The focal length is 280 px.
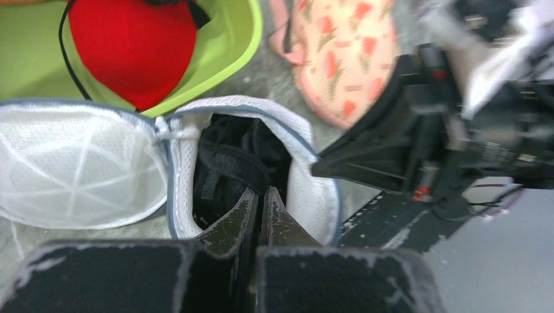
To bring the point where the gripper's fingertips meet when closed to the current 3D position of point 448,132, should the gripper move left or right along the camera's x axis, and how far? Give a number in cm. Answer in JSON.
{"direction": "right", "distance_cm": 10.2}

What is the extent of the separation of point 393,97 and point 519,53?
0.215 ft

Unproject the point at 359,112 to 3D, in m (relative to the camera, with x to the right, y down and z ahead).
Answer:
(0.100, -0.055, 0.337)

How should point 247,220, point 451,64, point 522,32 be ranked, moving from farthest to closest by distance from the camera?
point 451,64
point 522,32
point 247,220

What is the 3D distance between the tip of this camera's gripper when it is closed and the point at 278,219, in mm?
54

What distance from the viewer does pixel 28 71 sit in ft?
0.909

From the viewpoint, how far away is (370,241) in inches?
15.05

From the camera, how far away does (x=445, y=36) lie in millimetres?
134

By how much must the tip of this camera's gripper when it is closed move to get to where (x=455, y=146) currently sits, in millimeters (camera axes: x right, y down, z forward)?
(104, -24, 3)

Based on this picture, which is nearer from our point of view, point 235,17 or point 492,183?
point 235,17

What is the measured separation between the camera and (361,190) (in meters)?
0.387

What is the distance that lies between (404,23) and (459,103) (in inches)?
13.45

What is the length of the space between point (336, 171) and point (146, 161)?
16.1cm

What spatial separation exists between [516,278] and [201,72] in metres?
0.583

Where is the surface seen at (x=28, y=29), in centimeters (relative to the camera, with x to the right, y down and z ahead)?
(-24.7, -12.9, 27.9)

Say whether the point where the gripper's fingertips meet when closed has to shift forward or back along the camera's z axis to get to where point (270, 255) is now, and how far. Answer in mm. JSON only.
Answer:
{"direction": "back", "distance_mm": 116}

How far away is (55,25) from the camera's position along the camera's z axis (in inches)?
11.27

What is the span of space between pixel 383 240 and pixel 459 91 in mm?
280

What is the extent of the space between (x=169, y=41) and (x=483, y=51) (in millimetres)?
269

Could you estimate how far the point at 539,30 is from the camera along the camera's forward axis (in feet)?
0.407

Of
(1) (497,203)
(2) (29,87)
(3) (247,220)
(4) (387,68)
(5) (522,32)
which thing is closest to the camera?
(3) (247,220)

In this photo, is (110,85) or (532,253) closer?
(110,85)

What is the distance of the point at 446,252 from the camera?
0.418 metres

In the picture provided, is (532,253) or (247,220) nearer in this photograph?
(247,220)

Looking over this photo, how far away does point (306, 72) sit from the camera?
0.310 m

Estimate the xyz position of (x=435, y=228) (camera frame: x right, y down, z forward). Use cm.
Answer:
(23.6, 10.4, 41.4)

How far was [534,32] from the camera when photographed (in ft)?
0.404
